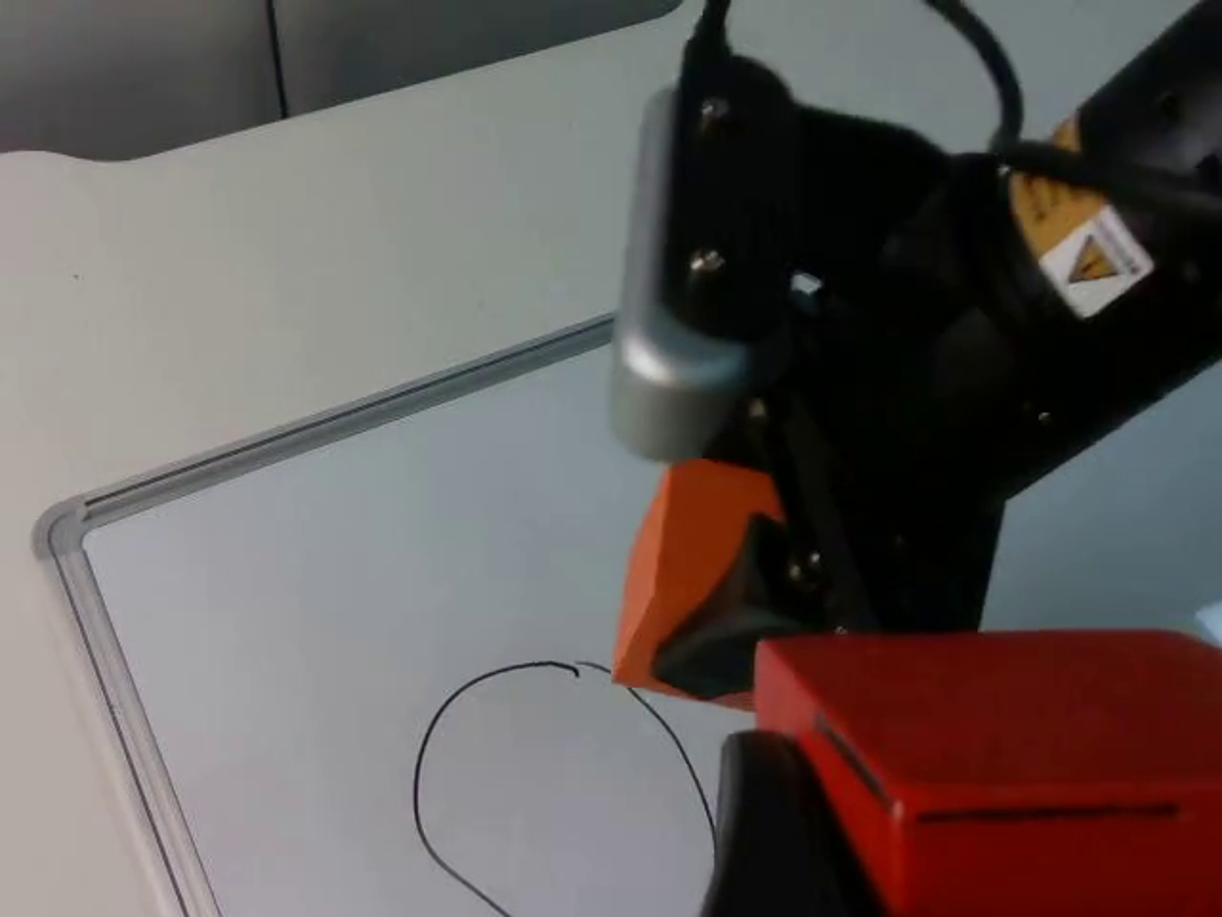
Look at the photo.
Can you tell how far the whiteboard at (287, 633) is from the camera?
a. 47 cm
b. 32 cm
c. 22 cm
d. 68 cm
a
